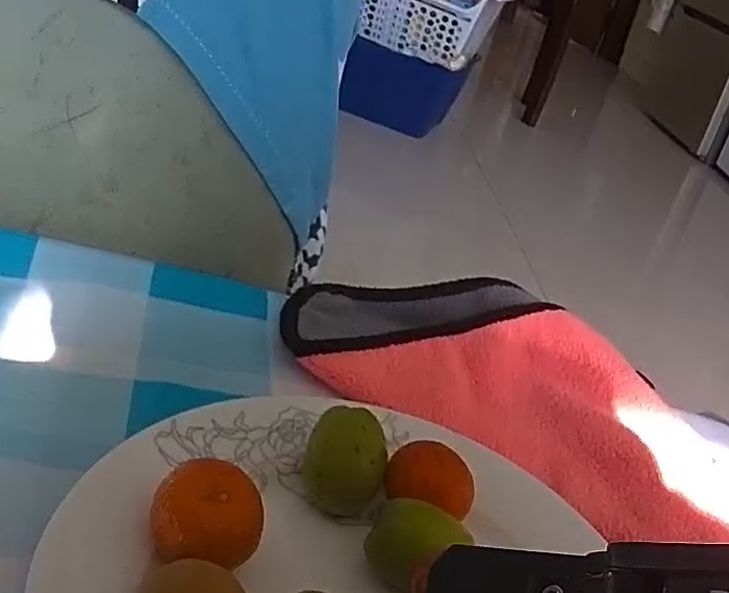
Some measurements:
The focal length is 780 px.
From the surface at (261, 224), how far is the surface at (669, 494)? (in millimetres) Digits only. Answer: 219
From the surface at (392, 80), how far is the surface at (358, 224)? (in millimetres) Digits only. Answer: 583
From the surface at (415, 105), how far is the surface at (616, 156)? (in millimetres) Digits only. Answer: 905
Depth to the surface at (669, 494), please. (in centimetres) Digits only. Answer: 29.0
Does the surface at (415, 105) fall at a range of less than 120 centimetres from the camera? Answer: no
